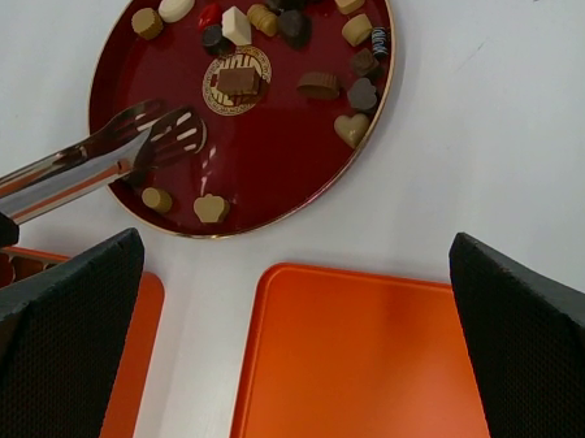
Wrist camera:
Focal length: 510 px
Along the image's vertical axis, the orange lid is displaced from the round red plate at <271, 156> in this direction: down.
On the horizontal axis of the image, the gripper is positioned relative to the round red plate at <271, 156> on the right.
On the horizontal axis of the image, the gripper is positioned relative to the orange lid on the left.
